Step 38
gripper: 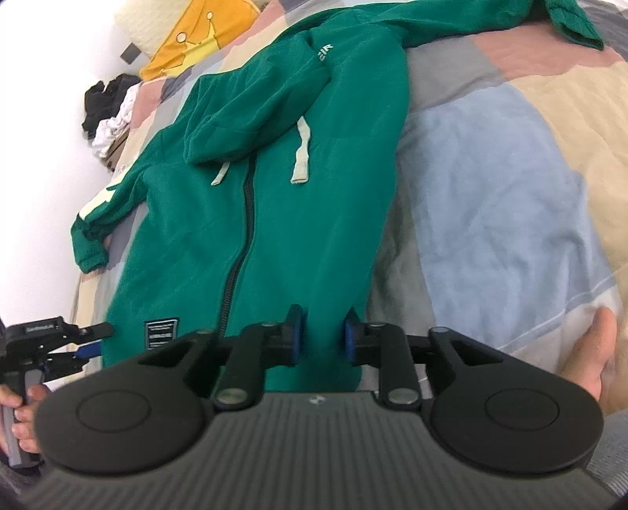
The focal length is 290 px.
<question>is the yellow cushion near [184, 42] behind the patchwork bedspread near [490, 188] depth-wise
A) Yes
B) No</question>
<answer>A</answer>
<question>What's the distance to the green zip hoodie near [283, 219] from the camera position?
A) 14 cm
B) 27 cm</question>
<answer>B</answer>
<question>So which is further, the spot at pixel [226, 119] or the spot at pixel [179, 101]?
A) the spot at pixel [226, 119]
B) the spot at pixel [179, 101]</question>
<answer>B</answer>
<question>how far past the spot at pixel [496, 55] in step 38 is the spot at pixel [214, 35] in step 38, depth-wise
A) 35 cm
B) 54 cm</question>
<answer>B</answer>
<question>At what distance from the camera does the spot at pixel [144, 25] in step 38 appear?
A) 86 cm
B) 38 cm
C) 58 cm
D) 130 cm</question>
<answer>A</answer>
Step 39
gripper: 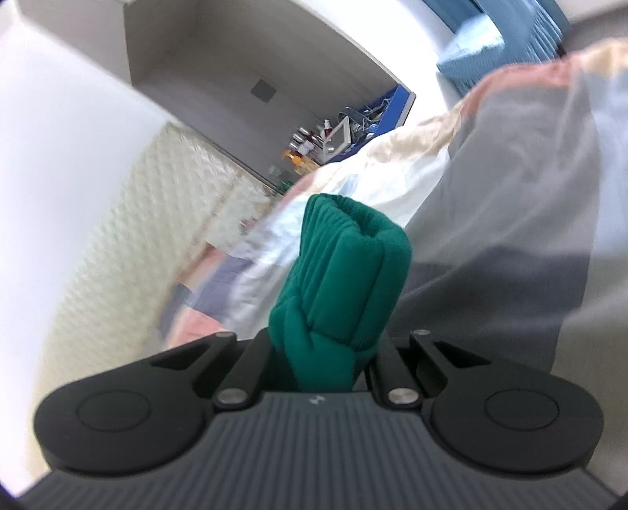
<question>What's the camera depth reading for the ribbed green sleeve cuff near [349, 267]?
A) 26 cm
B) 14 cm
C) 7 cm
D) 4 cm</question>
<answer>C</answer>
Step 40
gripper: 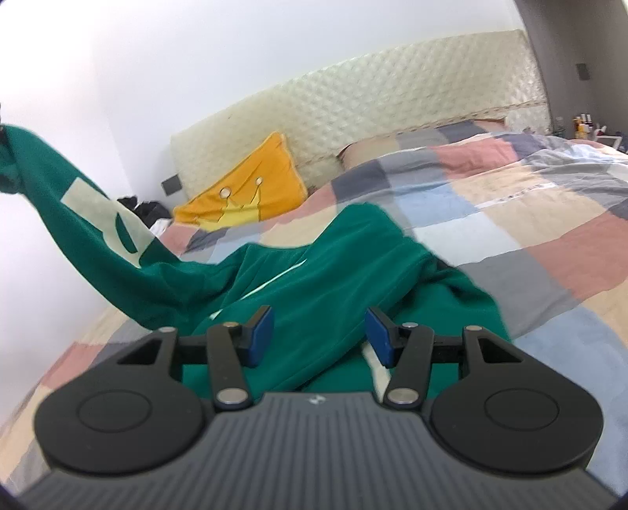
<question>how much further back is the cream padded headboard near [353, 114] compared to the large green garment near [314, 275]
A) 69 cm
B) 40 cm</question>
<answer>A</answer>
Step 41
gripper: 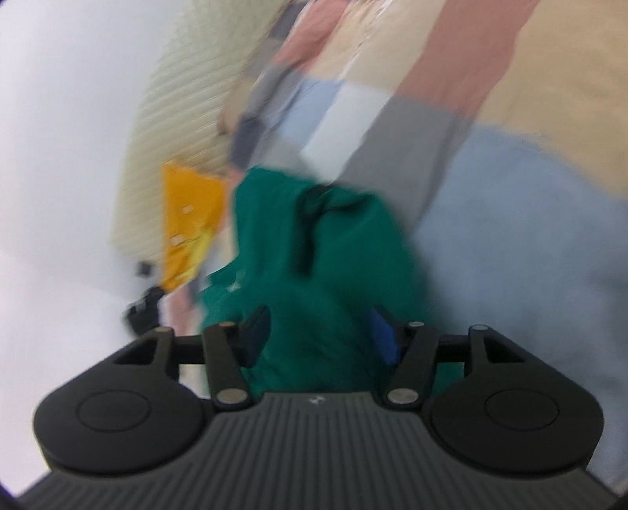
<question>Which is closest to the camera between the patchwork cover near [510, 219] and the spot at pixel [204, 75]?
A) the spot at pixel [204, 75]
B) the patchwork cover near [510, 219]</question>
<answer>B</answer>
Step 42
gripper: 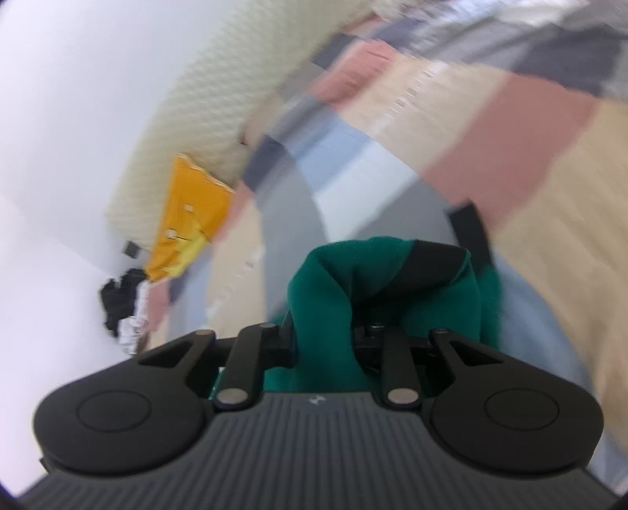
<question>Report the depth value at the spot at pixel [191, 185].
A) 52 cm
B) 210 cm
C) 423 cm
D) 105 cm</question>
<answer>D</answer>
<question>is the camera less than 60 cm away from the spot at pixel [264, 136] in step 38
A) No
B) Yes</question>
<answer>B</answer>
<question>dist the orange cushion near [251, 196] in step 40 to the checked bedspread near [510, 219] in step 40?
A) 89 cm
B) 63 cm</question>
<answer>A</answer>
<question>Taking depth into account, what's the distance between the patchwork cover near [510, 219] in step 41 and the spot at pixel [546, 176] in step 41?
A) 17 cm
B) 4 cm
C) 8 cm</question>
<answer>B</answer>
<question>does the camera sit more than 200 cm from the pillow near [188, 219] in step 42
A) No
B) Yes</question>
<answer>A</answer>
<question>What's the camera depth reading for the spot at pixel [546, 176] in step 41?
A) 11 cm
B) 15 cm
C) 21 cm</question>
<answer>B</answer>
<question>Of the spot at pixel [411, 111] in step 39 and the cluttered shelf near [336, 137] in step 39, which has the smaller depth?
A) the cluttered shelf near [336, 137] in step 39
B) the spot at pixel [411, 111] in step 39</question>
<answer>B</answer>
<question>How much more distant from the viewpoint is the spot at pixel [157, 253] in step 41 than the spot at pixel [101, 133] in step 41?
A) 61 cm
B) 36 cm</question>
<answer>B</answer>
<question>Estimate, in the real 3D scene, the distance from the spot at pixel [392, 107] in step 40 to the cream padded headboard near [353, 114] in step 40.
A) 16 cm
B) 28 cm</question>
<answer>A</answer>
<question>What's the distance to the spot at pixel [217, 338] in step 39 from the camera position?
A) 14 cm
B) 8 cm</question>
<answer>B</answer>
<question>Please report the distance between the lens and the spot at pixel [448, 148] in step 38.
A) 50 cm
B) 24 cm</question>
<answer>B</answer>
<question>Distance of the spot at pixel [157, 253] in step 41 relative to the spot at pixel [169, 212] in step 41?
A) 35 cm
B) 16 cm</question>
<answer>A</answer>
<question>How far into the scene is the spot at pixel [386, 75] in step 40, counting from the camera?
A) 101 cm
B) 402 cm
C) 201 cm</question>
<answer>A</answer>
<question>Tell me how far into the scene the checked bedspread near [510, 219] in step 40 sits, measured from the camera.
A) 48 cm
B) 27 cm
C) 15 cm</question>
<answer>A</answer>
